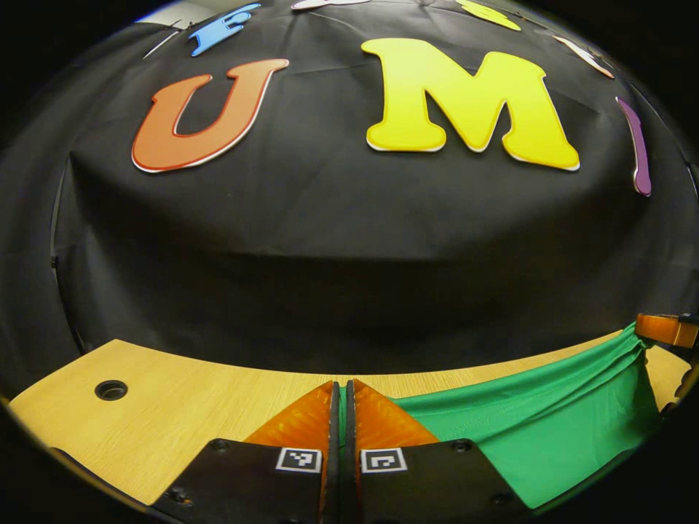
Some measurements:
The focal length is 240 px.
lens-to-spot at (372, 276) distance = 275 millimeters
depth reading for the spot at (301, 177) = 249 millimeters
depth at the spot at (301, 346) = 293 millimeters
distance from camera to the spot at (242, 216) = 258 millimeters
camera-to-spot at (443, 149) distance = 244 millimeters
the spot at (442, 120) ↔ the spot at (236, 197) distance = 292 millimeters
